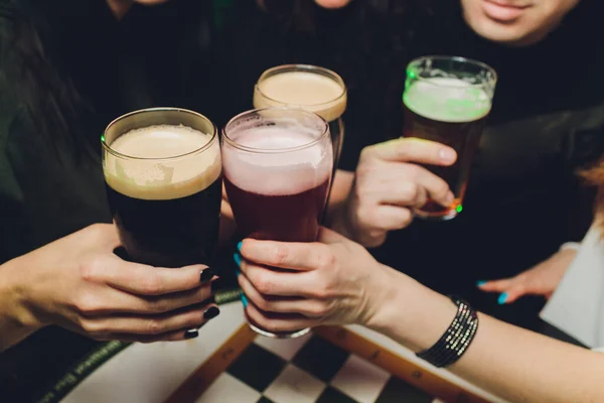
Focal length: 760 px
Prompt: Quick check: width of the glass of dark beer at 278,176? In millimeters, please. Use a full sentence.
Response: The glass of dark beer at 278,176 has a width of 76 millimeters.

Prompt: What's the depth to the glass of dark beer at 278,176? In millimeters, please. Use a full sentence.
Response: In this image, the depth of the glass of dark beer at 278,176 is roughly 520 millimeters.

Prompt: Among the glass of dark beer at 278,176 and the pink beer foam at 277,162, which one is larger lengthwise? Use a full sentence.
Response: Of the two objects, the glass of dark beer at 278,176 and the pink beer foam at 277,162, the larger is the glass of dark beer.

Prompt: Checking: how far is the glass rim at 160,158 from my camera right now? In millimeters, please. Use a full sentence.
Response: The z-distance from the camera to the glass rim at 160,158 is 492 millimeters.

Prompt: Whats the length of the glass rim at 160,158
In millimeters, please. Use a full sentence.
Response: At its longest, the glass rim at 160,158 measures roughly 81 millimeters.

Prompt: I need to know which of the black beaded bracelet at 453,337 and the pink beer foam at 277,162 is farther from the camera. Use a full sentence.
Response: Between the black beaded bracelet at 453,337 and the pink beer foam at 277,162, the greater distance from the camera belongs to the black beaded bracelet.

